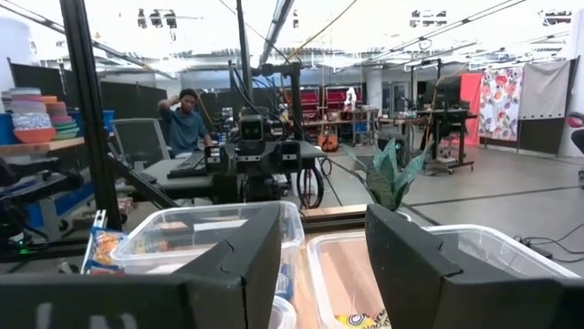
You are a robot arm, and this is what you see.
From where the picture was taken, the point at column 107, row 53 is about 4606 millimeters away.
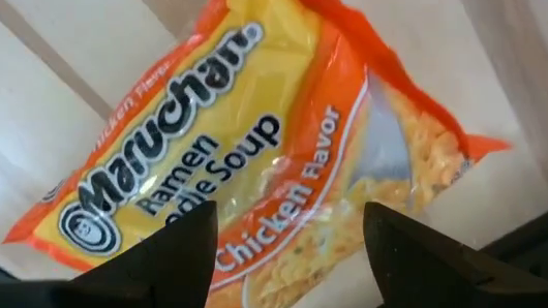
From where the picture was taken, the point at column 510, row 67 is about 123 millimeters away.
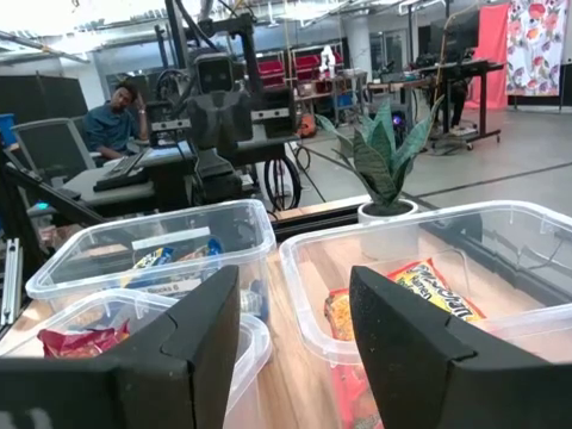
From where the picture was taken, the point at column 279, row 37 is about 5027 millimeters away.
